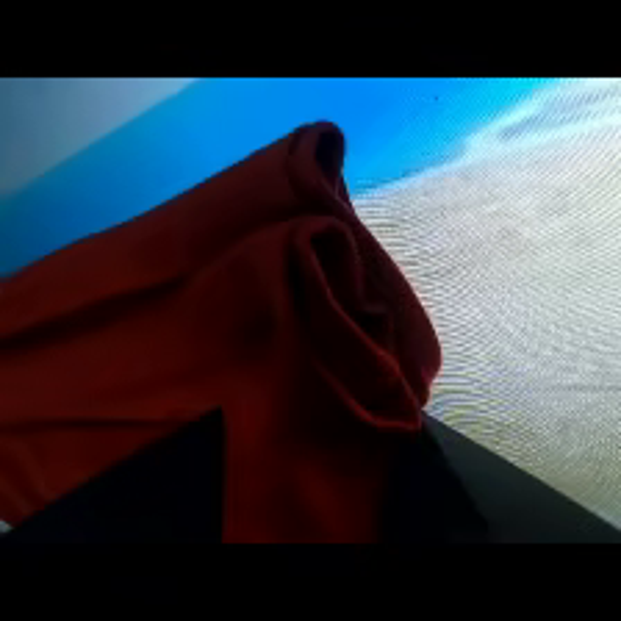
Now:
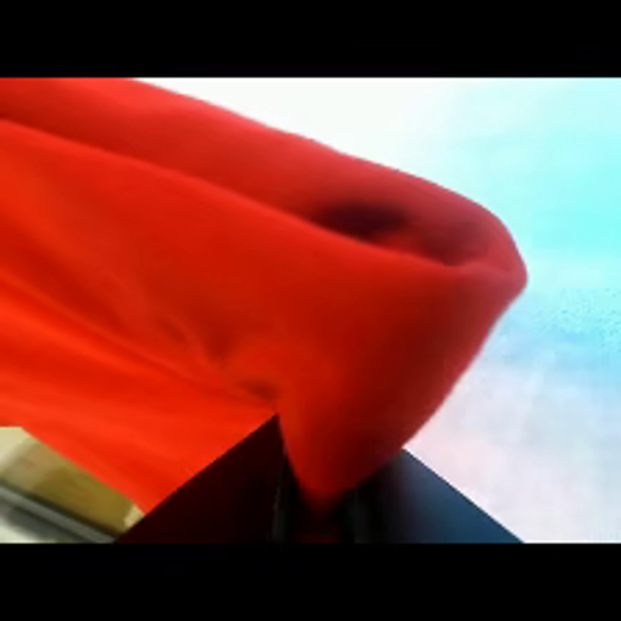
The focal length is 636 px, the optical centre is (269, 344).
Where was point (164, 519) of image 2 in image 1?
on the gripper
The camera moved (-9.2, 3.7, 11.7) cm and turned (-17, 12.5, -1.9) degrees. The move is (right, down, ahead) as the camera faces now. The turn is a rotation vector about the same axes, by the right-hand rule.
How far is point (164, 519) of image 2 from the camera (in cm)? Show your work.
In image 1: it moves with the camera, so can't triangulate
Depth by eye ~ 11.0 cm
